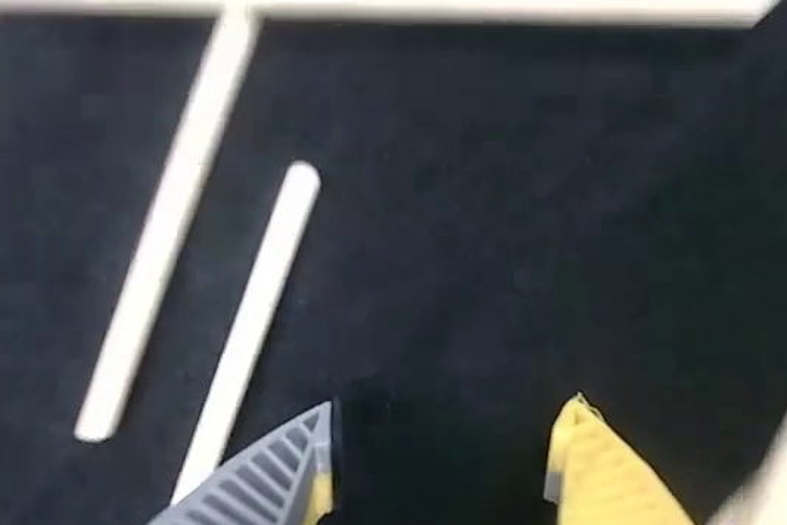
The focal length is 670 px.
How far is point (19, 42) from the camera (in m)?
0.12
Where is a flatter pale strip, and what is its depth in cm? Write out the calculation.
Pixel: (227, 56)
Endpoints: (90, 441), (242, 13)
Span in pixels = √((242 − 90)² + (441 − 13)²) = 454 px
Physical span ≈ 8.4 cm
Distance = focal length × physical span ÷ span in pixels = 670 × 8.4 ÷ 454 = 12.4 cm
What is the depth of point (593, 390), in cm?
13.1
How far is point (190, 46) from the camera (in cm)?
12.4
